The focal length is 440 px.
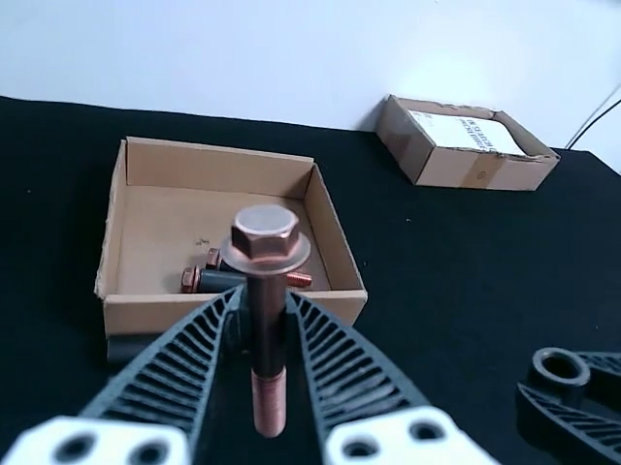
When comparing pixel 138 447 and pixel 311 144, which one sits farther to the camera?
pixel 311 144

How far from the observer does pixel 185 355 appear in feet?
0.33

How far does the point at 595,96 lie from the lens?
0.76 metres

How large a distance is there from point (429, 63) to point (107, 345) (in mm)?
567

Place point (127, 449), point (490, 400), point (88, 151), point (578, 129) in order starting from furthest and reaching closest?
point (578, 129)
point (88, 151)
point (490, 400)
point (127, 449)

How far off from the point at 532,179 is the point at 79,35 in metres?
0.62

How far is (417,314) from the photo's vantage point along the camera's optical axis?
39.5 cm

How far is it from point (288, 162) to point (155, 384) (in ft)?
1.32

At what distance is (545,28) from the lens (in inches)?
25.95

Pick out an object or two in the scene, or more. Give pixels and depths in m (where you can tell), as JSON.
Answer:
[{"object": "box", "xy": [330, 308]}, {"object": "bolt", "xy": [264, 292], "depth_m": 0.111}]

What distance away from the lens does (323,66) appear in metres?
0.60

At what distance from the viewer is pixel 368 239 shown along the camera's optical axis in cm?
47.0

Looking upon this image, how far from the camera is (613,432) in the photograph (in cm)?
12.7

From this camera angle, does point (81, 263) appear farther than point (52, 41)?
No

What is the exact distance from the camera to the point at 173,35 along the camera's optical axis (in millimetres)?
528

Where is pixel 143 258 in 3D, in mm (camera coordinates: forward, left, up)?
(381, 145, -24)

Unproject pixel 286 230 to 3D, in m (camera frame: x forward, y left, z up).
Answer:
(0.106, 0.006, 0.000)

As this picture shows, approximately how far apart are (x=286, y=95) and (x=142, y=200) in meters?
0.27
